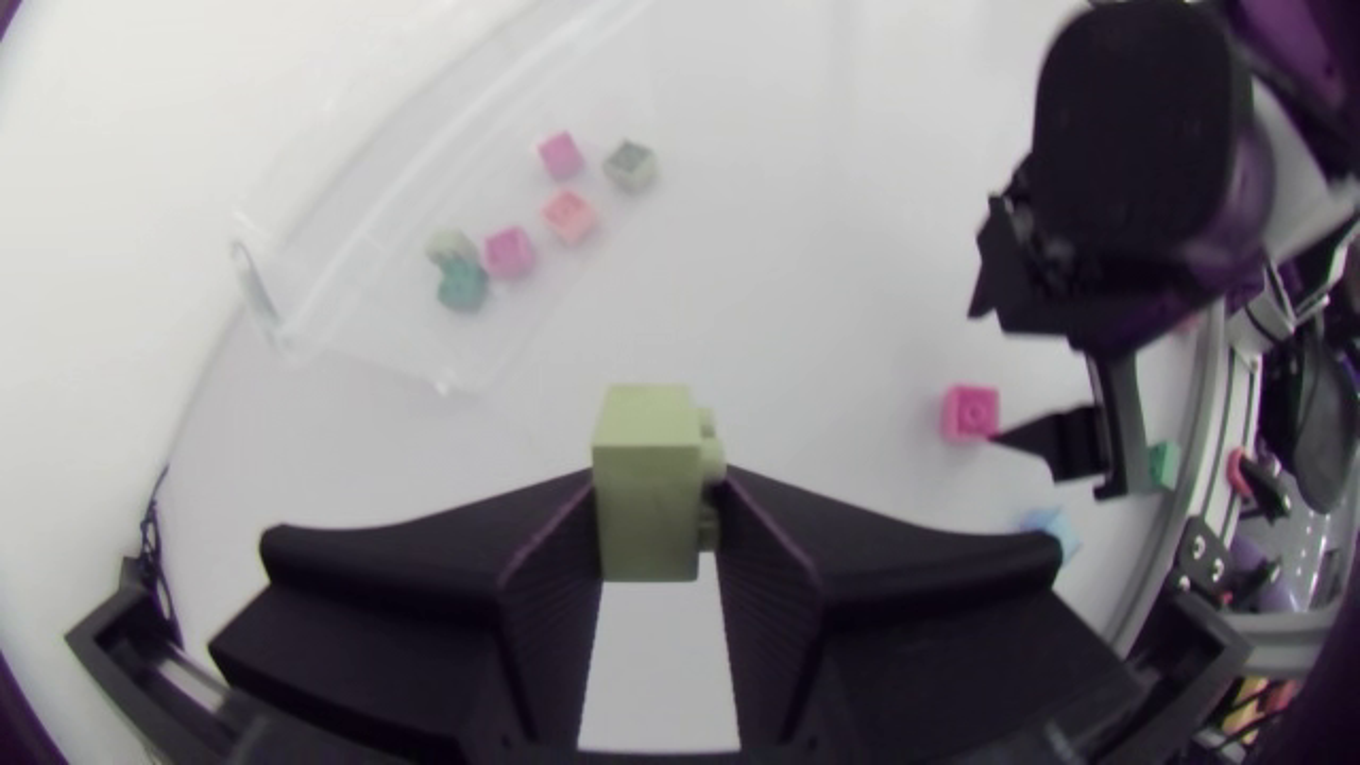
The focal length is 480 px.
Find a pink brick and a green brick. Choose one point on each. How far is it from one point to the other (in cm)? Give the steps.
Pink brick: pixel (970, 421), depth: about 23.4 cm
Green brick: pixel (659, 460), depth: about 8.7 cm
Difference across the image: about 18.0 cm
Depth difference = 23.4 - 8.7 = 14.7 cm
Straight-line distance = sqrt(difference across the image^2 + depth difference^2) = sqrt(18.0^2 + 14.7^2) = 23.2 cm
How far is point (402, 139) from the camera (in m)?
0.483
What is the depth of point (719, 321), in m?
0.312
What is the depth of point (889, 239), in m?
0.308
